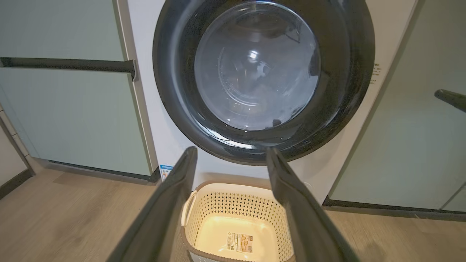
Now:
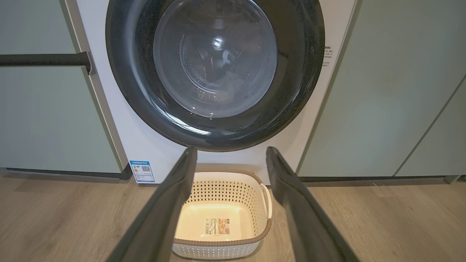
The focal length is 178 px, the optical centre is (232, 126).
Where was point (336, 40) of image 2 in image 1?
[386, 57]
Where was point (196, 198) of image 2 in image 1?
[220, 210]
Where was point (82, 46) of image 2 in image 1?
[129, 54]
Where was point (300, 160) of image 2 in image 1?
[335, 182]
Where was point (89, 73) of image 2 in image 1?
[132, 80]
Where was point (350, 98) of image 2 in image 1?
[397, 119]
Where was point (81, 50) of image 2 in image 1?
[128, 58]
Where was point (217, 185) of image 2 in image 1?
[243, 199]
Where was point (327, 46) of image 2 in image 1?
[375, 63]
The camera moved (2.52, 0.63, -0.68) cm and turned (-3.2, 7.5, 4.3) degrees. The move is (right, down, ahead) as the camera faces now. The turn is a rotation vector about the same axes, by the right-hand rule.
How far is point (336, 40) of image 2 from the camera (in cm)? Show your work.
Same point in image 1: (386, 57)
Lens distortion: too large to triangulate
Depth by eye: about 40.7 cm
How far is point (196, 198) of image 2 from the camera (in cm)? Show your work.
Same point in image 1: (220, 210)
Lens distortion: small
With the camera's turn undone = (220, 210) rotated by (3.2, -7.5, -4.3) degrees = (203, 201)
Parallax in x = 203 - 196 = 7 px, too small to triangulate
Depth by eye: about 63.7 cm
